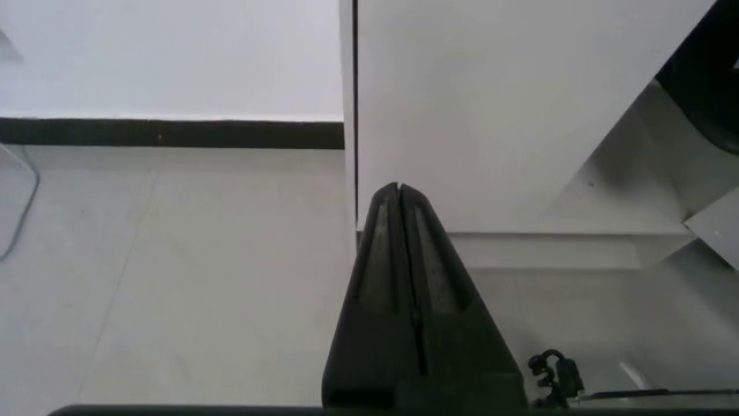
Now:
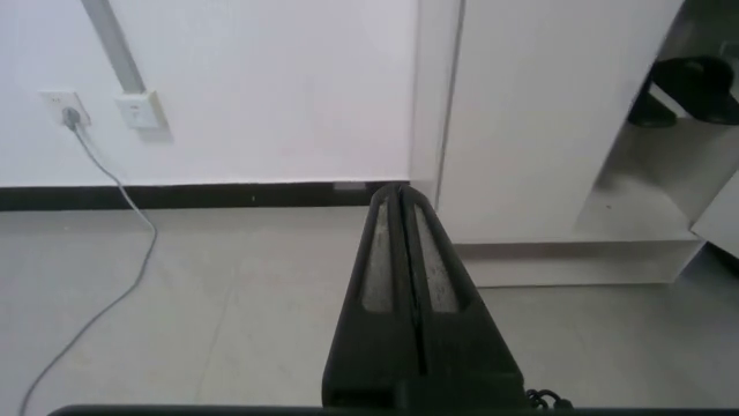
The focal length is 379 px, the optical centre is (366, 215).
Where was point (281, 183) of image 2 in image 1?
[189, 121]
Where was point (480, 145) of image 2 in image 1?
[412, 124]
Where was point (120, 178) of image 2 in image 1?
out of view
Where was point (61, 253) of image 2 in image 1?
out of view
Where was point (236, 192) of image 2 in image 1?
[134, 129]
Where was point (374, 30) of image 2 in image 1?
out of view
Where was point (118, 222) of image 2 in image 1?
out of view
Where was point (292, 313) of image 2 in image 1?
[193, 295]
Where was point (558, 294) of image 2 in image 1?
[513, 281]
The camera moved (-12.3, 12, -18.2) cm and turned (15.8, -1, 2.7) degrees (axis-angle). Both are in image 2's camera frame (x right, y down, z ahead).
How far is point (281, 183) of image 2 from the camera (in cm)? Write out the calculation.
Same point in image 1: (189, 121)
Lens distortion: small
With the camera's turn undone = (189, 121) rotated by (-15.8, 1, -2.7) degrees = (200, 236)
Parallax in x = 200 - 281 = -81 px
Pixels from centre = 200 - 366 = -166 px
Depth = (focal length × move right - pixels from centre × move ahead) / parallax = (379 × (-12.3) - (-166) × (-18.2)) / (-81) = (-4661.7 - 3021.2) / (-81) = -7682.9 / (-81) = 94.9 cm
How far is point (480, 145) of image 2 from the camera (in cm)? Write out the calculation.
Same point in image 1: (412, 124)
Lens distortion: small
With the camera's turn undone = (412, 124) rotated by (-15.8, 1, -2.7) degrees = (416, 228)
Parallax in y = 228 - 145 = 83 px
Pixels from centre = 228 - 215 = 13 px
Depth = (focal length × move down - pixels from centre × move ahead) / parallax = (379 × 12 - 13 × (-18.2)) / 83 = (4548 - (-236.6)) / 83 = 4784.6 / 83 = 57.6 cm
